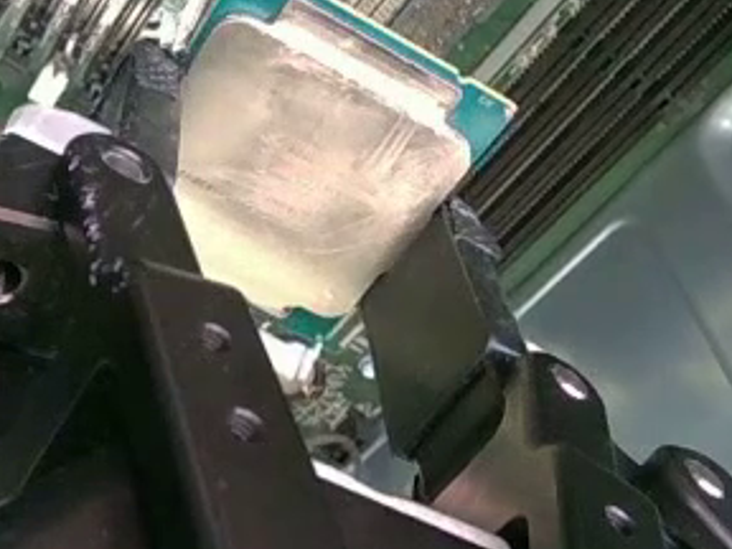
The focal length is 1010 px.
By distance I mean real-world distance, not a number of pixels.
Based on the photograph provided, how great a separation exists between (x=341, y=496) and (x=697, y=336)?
0.577ft

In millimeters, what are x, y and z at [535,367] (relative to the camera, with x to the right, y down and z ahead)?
(20, 11, 126)

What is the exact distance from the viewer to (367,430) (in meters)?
0.337

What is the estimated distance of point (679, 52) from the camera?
265mm

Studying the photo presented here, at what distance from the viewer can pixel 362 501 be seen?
9.0 centimetres

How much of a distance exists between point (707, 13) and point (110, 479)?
0.738 feet

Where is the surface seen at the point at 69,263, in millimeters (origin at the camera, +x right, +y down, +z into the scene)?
(-31, -1, 101)

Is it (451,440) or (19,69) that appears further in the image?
(19,69)

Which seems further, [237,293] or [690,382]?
[690,382]

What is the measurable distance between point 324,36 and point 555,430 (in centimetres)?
5.9

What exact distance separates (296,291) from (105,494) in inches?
3.42

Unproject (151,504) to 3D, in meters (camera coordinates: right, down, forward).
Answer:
(-0.016, 0.017, 0.073)

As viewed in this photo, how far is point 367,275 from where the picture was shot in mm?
158

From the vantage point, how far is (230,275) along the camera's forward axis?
0.513 ft

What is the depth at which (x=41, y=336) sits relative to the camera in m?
0.106

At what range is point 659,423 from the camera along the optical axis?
0.243m

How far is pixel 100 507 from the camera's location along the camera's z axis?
7.2 centimetres

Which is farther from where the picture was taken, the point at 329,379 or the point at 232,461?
the point at 329,379

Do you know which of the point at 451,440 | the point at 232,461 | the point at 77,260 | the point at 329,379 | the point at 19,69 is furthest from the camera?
the point at 329,379

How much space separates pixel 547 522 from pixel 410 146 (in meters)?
0.064

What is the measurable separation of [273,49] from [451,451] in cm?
5.7

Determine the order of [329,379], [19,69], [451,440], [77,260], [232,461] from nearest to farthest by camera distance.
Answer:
[232,461], [77,260], [451,440], [19,69], [329,379]

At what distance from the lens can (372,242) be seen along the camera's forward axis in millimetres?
154
